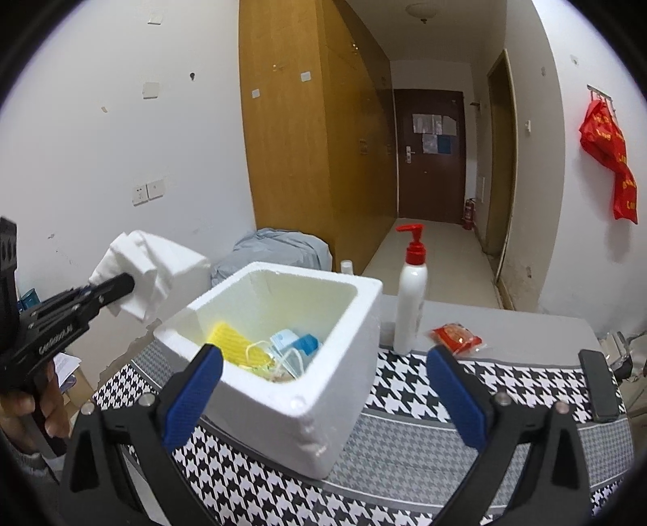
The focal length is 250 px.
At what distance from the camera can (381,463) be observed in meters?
0.215

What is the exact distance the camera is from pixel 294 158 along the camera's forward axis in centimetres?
135.5

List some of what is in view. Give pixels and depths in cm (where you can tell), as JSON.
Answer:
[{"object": "black phone", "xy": [599, 384]}, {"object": "yellow cloth", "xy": [233, 342], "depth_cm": 26.7}, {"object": "box", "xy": [307, 389], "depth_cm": 14.4}, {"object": "red snack packet", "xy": [457, 338], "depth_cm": 34.9}, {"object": "houndstooth cloth", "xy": [404, 389], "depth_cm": 30.8}]

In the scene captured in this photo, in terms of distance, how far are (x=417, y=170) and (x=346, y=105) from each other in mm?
2287

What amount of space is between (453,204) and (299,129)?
2.902 m

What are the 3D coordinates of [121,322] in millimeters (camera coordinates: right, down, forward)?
(-955, 219, 861)

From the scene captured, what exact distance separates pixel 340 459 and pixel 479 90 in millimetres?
3583

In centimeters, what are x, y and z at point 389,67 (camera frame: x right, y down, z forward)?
(93.7, -299.2, 253.0)

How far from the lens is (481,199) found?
2.574 meters

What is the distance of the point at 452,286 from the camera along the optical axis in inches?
74.54

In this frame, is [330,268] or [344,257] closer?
[330,268]

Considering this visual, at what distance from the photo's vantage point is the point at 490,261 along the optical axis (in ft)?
7.193

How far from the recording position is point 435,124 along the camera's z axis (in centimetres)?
281.9

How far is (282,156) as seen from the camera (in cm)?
137.9

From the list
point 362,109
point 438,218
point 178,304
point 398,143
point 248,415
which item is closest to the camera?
point 248,415

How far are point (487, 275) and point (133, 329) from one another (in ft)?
8.908

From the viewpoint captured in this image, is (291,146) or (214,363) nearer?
(214,363)

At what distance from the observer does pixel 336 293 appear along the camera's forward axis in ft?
0.894
